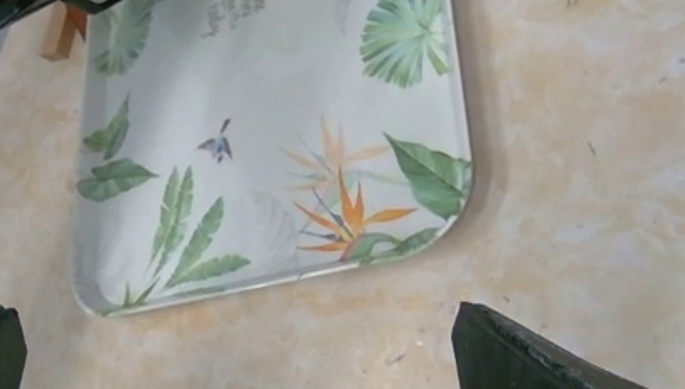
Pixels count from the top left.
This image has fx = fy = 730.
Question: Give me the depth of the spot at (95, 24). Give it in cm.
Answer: Depth: 60.2 cm.

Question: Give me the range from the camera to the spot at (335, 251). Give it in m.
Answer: The camera is 0.426 m from the spot at (335, 251).

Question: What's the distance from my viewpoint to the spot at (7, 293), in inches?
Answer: 22.7 in.

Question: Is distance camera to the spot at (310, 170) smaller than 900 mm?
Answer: Yes

